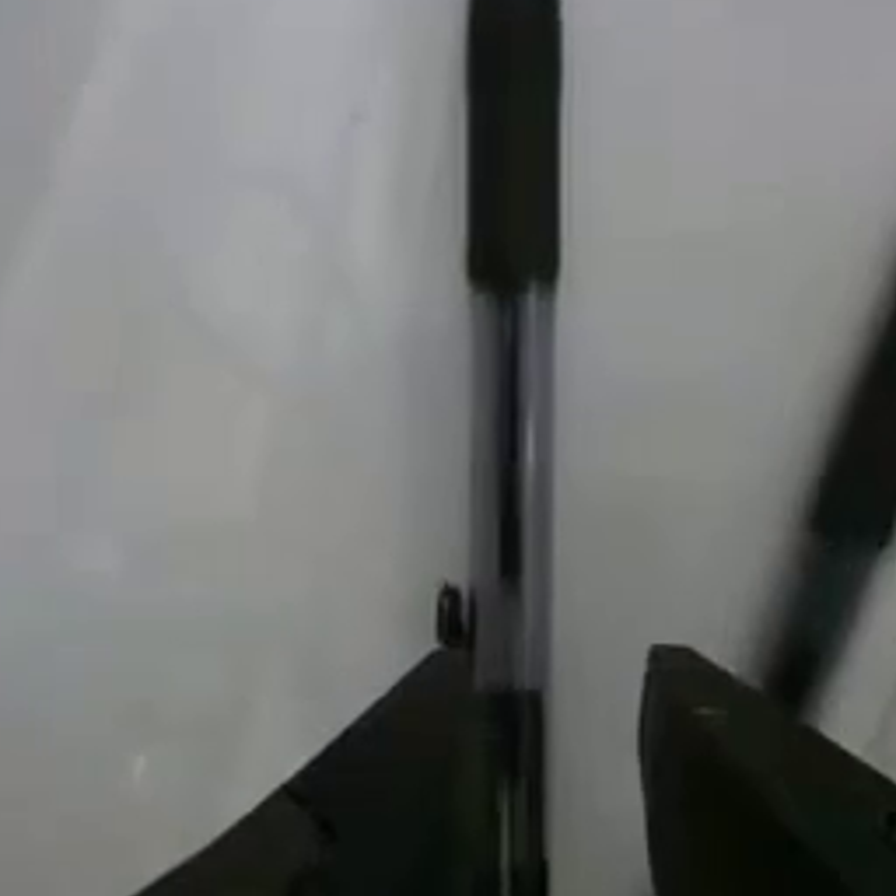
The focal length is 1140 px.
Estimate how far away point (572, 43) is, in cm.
13.7
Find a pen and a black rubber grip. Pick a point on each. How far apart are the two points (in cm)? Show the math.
Pen: at (887, 425), depth ≈ 14.3 cm
Black rubber grip: at (512, 54), depth ≈ 13.3 cm
Difference in the image plane ≈ 6.4 cm
Depth difference = 14.3 - 13.3 = 1.0 cm
Total distance = √(difference in the image plane² + depth difference²) = √(6.4² + 1.0²) = 6.5 cm
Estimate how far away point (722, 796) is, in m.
0.080
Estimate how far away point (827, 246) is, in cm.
14.1
